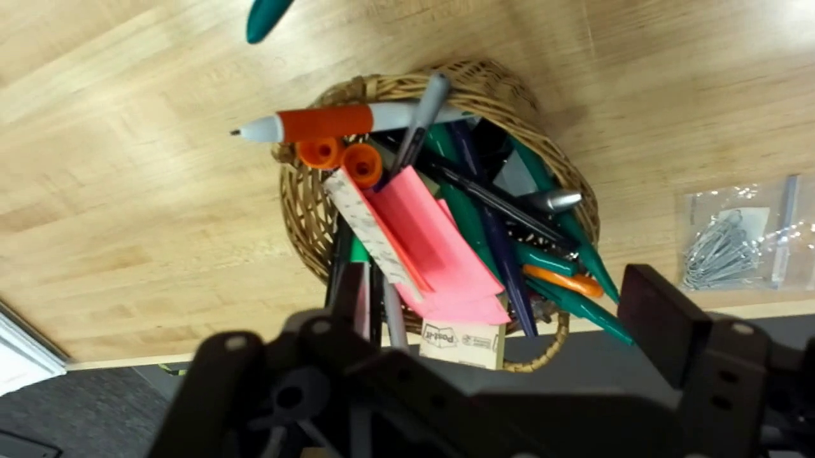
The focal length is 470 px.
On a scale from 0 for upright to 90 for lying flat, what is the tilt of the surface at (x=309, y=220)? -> 13°
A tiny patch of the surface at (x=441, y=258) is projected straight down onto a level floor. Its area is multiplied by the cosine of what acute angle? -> 28°
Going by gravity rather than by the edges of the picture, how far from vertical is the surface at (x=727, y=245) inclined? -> 82°
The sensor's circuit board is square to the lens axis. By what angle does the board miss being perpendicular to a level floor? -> 48°
